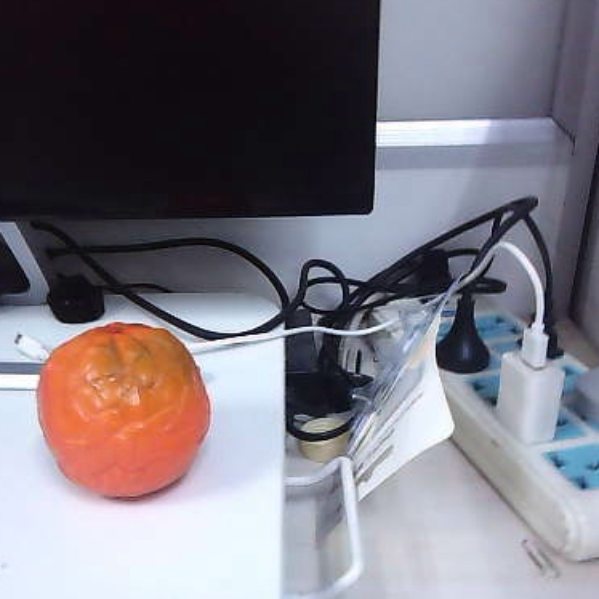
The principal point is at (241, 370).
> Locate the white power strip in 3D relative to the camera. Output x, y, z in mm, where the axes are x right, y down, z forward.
(170, 43, 380)
